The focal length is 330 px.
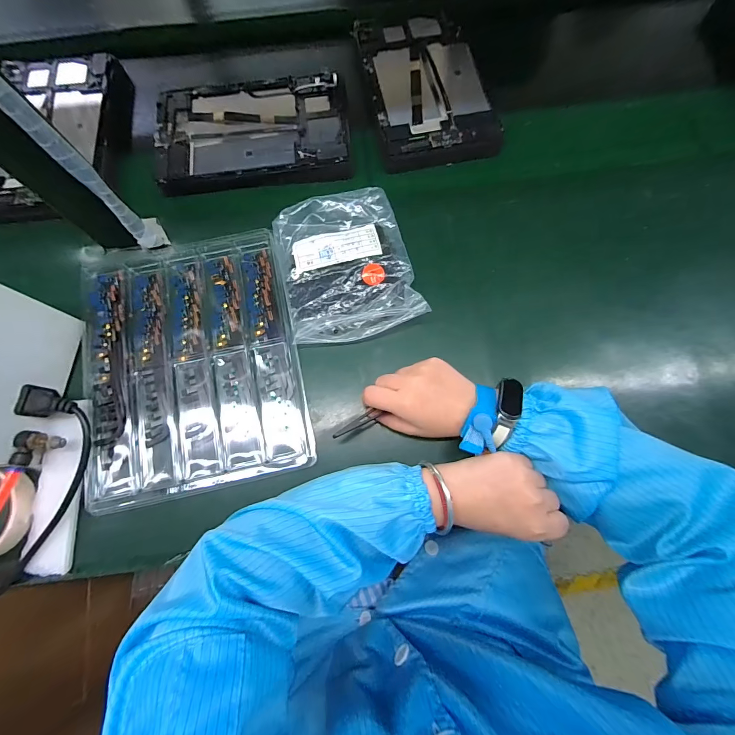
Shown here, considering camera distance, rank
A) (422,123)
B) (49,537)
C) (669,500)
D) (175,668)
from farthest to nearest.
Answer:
1. (422,123)
2. (49,537)
3. (669,500)
4. (175,668)

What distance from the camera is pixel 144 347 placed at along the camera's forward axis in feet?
1.20

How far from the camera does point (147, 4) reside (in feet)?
2.99

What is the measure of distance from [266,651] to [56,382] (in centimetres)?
33.4

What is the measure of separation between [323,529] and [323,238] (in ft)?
0.98

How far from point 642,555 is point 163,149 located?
25.96 inches

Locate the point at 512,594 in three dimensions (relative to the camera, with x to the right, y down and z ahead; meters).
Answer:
(0.186, 0.292, 0.430)

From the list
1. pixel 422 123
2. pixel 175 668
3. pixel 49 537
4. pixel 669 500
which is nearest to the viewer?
pixel 175 668

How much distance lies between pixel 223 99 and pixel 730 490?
0.68 meters

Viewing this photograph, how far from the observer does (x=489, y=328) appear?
0.37 m

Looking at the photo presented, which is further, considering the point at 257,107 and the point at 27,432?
the point at 257,107

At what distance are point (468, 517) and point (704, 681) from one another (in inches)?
6.28

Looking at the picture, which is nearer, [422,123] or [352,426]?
[352,426]

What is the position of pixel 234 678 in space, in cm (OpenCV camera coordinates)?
(-8.2, 19.2, 20.6)

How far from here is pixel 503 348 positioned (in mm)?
370

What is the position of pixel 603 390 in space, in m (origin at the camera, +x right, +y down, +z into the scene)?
(0.211, 0.020, 0.299)

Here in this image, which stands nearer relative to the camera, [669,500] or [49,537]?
[669,500]

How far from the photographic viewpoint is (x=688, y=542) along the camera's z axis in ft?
0.82

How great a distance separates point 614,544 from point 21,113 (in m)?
0.60

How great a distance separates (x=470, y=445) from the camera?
0.29 metres

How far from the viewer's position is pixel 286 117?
1.427ft

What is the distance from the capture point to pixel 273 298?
381 millimetres

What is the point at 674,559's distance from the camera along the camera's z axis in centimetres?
25.2
